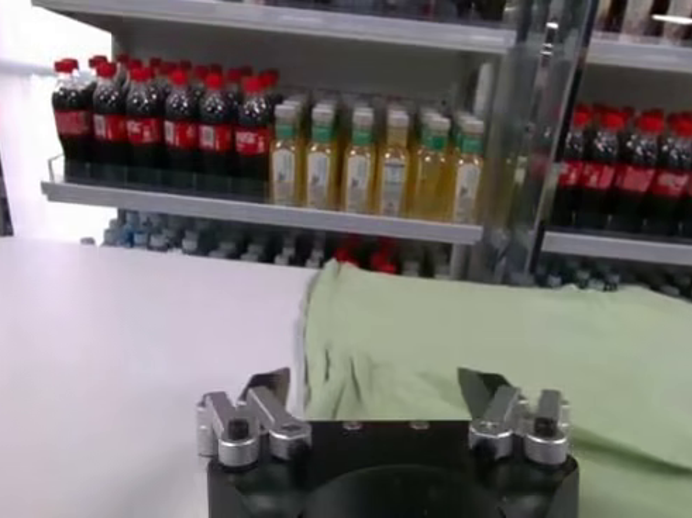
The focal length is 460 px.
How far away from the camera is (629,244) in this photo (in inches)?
36.28

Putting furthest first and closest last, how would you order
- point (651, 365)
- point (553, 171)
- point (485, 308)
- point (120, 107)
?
point (120, 107) > point (553, 171) > point (485, 308) > point (651, 365)

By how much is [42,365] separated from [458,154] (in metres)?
0.803

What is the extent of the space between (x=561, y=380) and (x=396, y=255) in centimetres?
81.2

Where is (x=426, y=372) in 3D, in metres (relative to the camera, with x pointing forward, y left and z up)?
(0.329, -0.057, -0.081)

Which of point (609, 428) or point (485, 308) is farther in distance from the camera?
point (485, 308)

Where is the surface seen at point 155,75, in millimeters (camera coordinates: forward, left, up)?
(928, 381, 367)

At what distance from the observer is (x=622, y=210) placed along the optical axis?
932 millimetres

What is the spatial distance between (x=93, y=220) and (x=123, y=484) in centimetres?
126.5

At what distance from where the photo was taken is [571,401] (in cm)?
31.1

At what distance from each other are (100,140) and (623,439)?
989mm

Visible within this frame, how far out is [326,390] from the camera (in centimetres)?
30.0

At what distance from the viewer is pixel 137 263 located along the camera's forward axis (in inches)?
17.74

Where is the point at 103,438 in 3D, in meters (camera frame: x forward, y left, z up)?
(0.246, 0.130, -0.096)

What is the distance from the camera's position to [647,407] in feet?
1.025

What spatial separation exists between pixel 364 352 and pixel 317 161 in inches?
25.09

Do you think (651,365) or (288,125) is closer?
(651,365)

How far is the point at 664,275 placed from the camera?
46.46 inches

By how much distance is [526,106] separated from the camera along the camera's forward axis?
30.95 inches

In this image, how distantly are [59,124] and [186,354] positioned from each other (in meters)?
0.821

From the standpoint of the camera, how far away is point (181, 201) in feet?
3.076

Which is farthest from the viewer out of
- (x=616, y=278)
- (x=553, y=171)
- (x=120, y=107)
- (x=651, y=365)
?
(x=616, y=278)

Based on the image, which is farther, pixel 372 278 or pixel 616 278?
pixel 616 278
